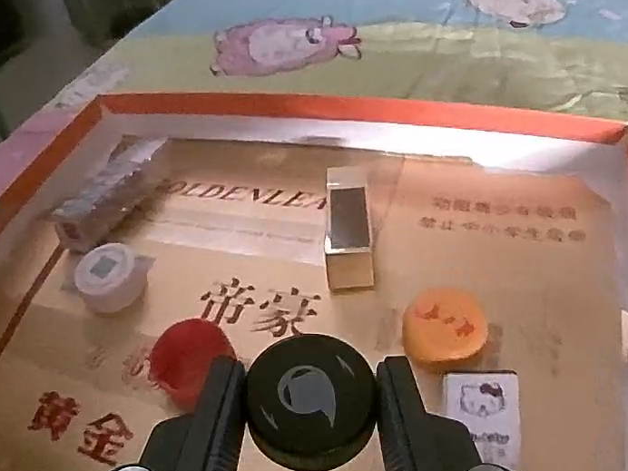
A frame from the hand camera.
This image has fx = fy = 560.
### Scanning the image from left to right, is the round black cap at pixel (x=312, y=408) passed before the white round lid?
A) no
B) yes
A

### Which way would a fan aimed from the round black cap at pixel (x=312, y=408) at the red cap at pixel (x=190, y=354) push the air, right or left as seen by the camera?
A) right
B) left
B

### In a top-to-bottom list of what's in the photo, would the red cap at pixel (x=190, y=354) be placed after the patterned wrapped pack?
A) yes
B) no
A

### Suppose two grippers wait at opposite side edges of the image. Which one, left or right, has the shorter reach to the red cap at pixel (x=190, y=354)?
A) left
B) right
A

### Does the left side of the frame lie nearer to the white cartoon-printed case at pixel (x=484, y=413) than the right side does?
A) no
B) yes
A

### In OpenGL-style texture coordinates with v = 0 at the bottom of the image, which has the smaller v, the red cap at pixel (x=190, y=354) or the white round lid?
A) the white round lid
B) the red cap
B

